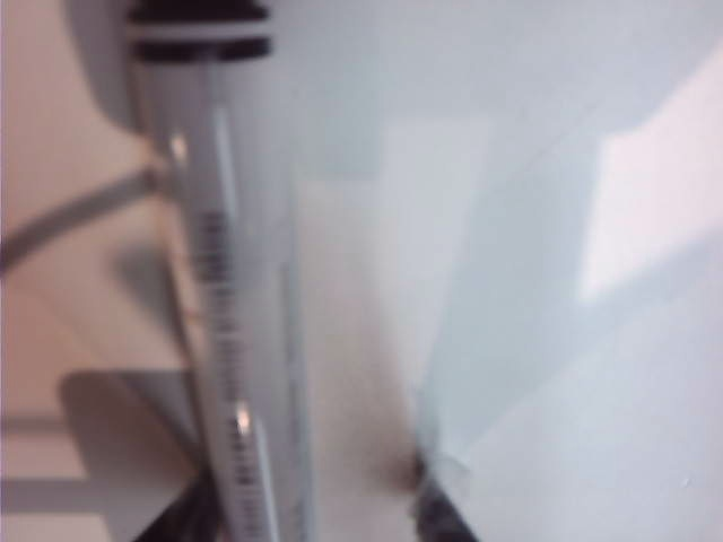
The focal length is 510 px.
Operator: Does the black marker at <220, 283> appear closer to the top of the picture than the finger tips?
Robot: yes
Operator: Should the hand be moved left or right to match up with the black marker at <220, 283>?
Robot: left
